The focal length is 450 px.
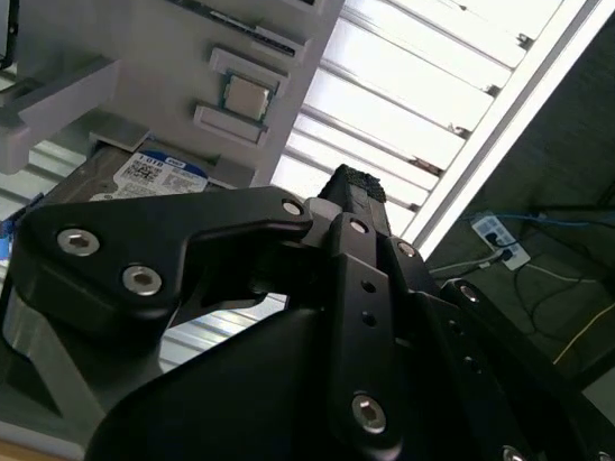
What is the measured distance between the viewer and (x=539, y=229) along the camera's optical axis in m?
1.323

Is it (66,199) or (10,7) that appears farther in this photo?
(10,7)

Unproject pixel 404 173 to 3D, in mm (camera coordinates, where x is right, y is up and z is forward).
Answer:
(85, 50, 386)

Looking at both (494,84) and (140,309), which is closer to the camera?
(140,309)

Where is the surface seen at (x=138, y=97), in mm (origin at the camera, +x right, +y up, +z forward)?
(-135, 107, 357)

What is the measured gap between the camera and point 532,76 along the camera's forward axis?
0.332 metres

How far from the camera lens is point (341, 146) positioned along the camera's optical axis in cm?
37.6

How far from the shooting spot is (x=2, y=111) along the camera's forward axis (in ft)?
0.790

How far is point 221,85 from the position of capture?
346 mm

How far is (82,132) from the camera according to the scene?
0.382m

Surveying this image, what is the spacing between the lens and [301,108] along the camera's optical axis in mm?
358

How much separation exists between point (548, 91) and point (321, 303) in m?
0.323

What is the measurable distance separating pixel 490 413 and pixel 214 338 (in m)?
0.470

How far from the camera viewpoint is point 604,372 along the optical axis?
1.618 m

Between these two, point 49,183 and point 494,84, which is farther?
point 49,183

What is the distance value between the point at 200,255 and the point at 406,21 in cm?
28.9

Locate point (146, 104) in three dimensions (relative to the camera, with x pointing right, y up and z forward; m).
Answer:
(-0.130, 0.102, 0.360)

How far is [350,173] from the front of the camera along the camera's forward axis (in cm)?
16.7

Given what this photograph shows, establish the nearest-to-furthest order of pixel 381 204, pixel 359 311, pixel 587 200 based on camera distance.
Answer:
1. pixel 359 311
2. pixel 381 204
3. pixel 587 200

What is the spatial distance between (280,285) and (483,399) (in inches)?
2.18

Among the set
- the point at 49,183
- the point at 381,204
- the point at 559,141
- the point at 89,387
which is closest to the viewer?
the point at 89,387

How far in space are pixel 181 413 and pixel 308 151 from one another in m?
0.332

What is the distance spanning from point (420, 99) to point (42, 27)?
0.965 feet
